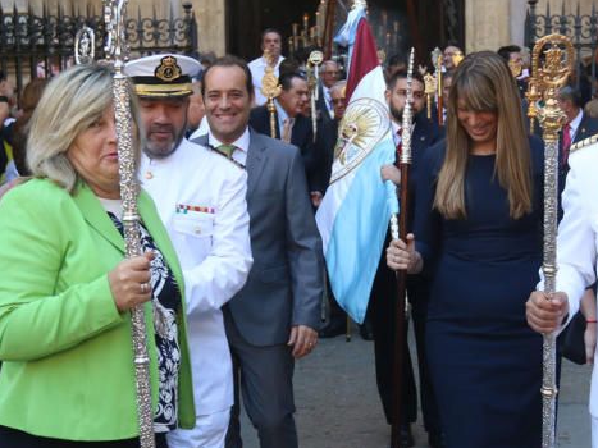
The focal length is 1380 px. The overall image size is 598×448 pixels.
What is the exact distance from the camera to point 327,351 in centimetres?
1029

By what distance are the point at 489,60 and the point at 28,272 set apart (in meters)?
2.23

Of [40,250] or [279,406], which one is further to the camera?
[279,406]

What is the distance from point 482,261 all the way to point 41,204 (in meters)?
2.09

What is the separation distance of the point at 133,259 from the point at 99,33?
41.9 ft

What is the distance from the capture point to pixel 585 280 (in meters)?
4.09

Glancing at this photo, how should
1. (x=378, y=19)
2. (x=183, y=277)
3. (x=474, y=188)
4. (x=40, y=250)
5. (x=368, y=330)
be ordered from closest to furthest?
(x=40, y=250)
(x=183, y=277)
(x=474, y=188)
(x=368, y=330)
(x=378, y=19)

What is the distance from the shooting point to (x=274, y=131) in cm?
958

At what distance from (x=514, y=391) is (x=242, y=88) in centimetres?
168

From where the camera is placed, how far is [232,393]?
4.88 metres

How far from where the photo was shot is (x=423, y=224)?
17.2 feet

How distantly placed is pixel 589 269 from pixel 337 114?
23.3 feet

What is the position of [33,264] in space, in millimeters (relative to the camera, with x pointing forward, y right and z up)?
(3371, -640, -98)

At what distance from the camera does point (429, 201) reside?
526 cm

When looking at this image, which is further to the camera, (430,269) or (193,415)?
(430,269)

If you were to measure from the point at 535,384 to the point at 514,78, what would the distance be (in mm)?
1128

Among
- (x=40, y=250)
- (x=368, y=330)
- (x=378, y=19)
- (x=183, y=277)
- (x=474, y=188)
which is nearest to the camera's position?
(x=40, y=250)

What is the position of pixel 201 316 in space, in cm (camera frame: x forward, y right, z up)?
(471, -33, -32)

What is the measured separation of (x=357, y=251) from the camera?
6.17 metres

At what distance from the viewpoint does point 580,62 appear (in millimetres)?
15118

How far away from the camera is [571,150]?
4.11 m

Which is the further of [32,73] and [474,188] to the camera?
[32,73]

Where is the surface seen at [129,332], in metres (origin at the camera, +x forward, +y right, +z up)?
(3.47, -0.42, -0.27)
